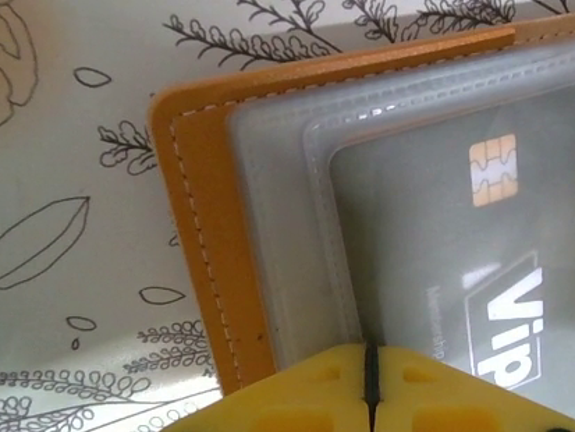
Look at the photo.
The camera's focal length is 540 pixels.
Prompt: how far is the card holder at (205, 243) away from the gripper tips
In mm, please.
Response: The card holder at (205, 243) is 36 mm away.

